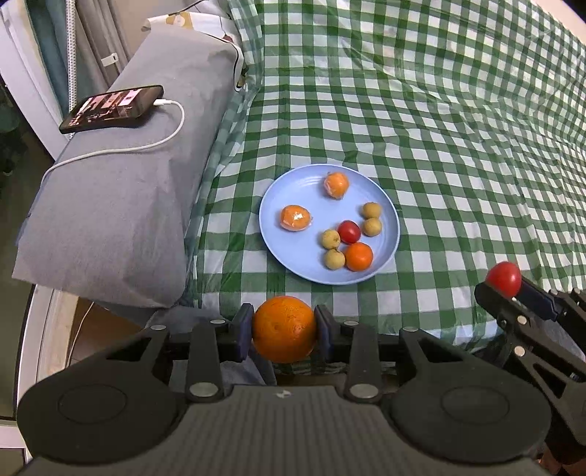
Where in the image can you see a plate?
(289, 264)
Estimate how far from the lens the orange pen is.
I can't answer that: there isn't an orange pen in the photo.
